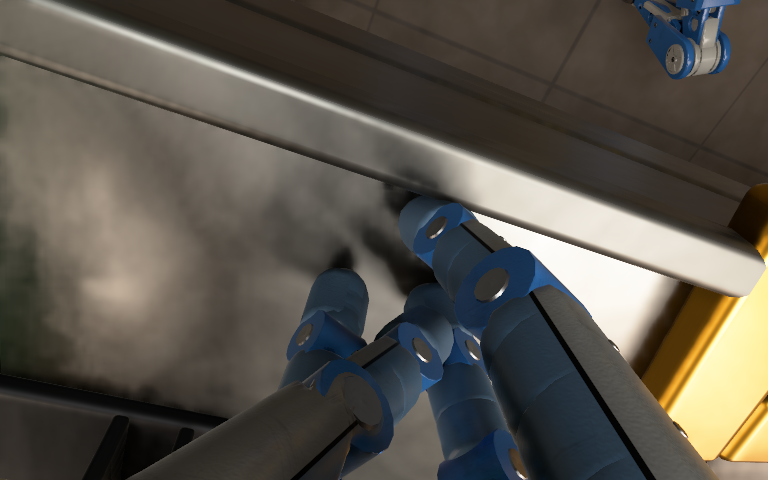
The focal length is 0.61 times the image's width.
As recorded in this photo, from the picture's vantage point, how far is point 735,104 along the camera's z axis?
94.2 centimetres

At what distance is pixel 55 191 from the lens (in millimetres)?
138

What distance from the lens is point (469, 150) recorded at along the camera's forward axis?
118mm

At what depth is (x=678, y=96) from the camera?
0.93 m

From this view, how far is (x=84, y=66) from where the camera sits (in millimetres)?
103

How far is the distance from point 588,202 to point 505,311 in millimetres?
66

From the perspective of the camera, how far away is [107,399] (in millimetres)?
181

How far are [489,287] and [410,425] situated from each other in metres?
0.14

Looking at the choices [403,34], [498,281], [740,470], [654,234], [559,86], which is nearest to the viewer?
[498,281]

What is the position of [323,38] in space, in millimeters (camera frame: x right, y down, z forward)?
(-23, -76, 179)

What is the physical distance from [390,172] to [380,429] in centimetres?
6.2

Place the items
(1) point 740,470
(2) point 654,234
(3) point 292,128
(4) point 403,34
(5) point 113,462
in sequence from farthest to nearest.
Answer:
(4) point 403,34 > (1) point 740,470 > (5) point 113,462 > (2) point 654,234 > (3) point 292,128

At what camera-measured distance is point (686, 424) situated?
181mm

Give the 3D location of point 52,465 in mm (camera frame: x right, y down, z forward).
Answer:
(-135, 92, 194)

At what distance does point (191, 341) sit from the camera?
0.563 feet

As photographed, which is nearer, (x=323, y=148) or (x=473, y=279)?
(x=473, y=279)

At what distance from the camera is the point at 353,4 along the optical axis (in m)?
0.82

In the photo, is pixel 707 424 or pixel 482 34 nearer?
pixel 707 424

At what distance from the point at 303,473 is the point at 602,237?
10.5 cm

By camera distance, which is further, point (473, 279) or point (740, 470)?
point (740, 470)

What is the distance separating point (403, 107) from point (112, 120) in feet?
0.26

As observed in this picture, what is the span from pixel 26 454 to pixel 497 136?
21.6cm

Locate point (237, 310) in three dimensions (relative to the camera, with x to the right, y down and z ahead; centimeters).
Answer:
(-5.1, 2.4, 16.5)
